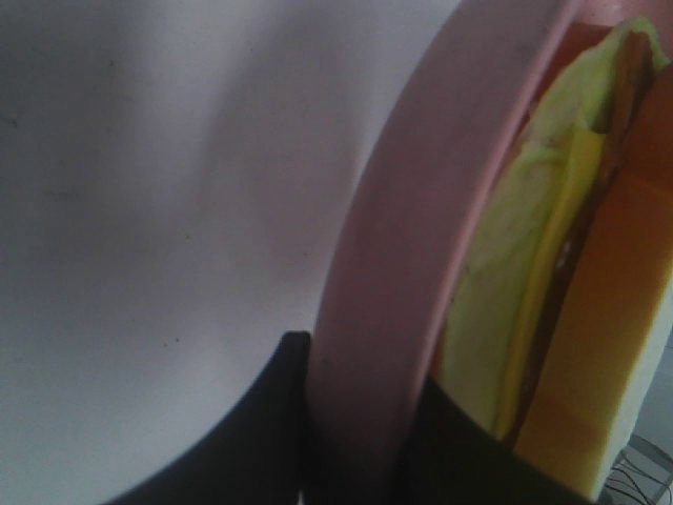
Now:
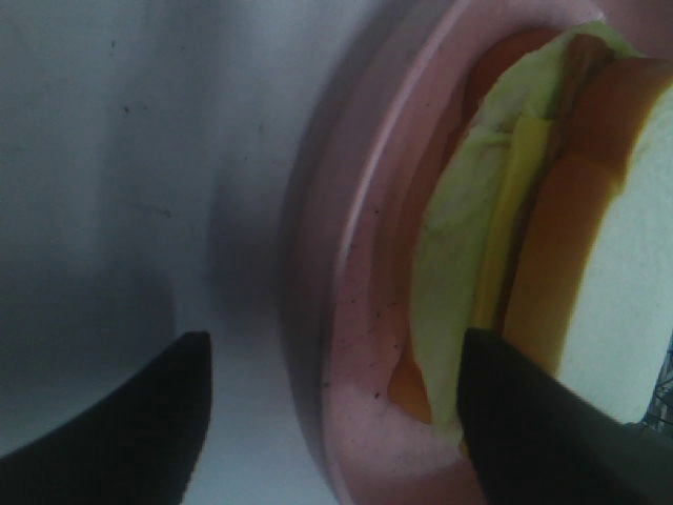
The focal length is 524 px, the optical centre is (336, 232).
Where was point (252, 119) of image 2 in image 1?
[103, 61]
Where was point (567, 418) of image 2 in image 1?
on the gripper
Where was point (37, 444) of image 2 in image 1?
on the gripper
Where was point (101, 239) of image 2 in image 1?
out of view
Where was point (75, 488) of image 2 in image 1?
on the gripper
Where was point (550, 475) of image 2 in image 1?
on the gripper
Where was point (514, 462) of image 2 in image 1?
on the gripper
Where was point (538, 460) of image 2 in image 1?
on the gripper
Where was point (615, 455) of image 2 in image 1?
on the gripper
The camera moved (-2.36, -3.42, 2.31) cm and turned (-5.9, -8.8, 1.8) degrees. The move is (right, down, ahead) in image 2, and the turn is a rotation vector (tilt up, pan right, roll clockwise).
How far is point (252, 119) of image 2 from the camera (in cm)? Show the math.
In image 1: (103, 61)
Lens distortion: small
Without the rotation = (103, 61) rotated by (5.9, 8.8, -1.8) degrees = (181, 17)
Disparity in y = 17 − 119 = -102 px
Pixels from centre = 17 − 232 = -215 px
Depth = (focal length × move down − pixels from centre × move ahead) ÷ disparity = (524 × (-3.42) − (-215) × 2.31) ÷ (-102) = (-1792.08 − (-496.65)) ÷ (-102) = -1295.43 ÷ (-102) = 12.7 cm
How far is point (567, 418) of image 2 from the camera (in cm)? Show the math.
In image 1: it moves with the camera, so can't triangulate
Depth by eye ≈ 8.1 cm
